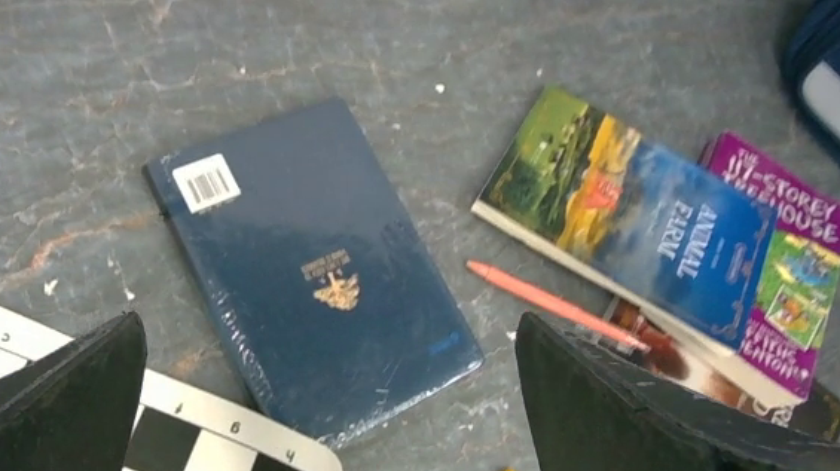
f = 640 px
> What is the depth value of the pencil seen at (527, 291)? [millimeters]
Estimated at 467 mm.
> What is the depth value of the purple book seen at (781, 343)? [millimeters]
Estimated at 479 mm.
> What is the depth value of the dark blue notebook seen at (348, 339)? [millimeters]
Estimated at 413 mm.
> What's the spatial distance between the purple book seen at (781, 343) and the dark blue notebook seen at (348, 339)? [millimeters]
I'd say 333 mm.
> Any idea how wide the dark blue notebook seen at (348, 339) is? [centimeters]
15.1 cm, roughly.
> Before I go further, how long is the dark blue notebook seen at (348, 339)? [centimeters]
I'd put the dark blue notebook seen at (348, 339) at 21.5 cm.
